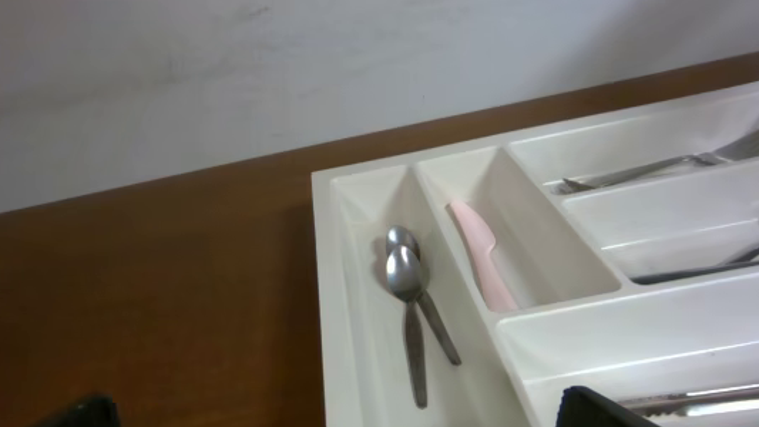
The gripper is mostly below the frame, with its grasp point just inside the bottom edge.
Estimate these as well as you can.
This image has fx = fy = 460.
Along the direction of approach, how far does the pink knife lie ahead of the tips?
Options: 0.284 meters | 0.133 meters
0.284 meters
What's the horizontal offset of the pink knife from the tool tip in this view?
Options: 0.114 meters to the right | 0.114 meters to the left
0.114 meters to the right
